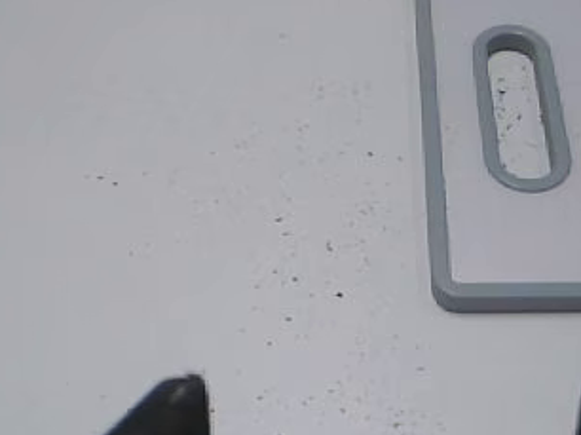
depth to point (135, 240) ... 422 mm
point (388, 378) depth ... 370 mm
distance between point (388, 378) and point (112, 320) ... 118 mm
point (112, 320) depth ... 398 mm
